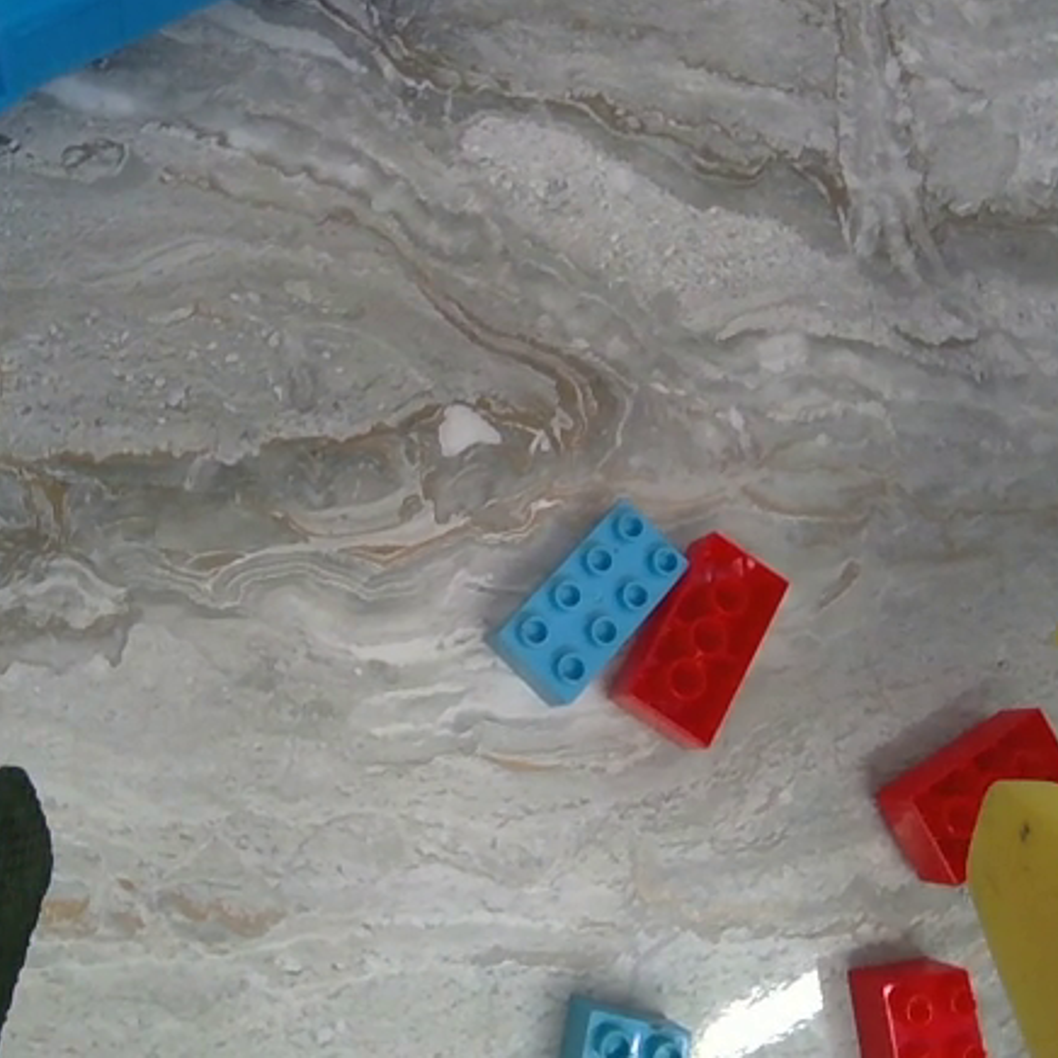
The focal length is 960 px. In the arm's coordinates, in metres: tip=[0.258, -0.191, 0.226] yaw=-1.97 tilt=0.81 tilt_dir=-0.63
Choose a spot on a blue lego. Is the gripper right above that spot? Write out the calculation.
Blue lego: pixel (593, 598)
Going straight down, the gripper lands at: (335, 819)
Gap right in the picture ≈ 0.077 m
Gap up in the picture ≈ 0.067 m
Picture right, in the arm's axes = (cos(yaw), sin(yaw)) = (cos(-1.97), sin(-1.97)) = (-0.389, -0.921)
Picture up, in the arm's axes = (-sin(yaw), cos(yaw)) = (0.921, -0.389)
Move = gap right × picture right + gap up × picture up = 0.077 × (-0.389, -0.921) + 0.067 × (0.921, -0.389) = (0.032, -0.097) m
Target = tip + move = (0.258, -0.191) + (0.032, -0.097) = (0.290, -0.288) m
Distance to move = √(0.032² + (-0.097)²) = 0.102 m
Lined up (within 0.02 m)? 0.102 ≥ 0.02, so no
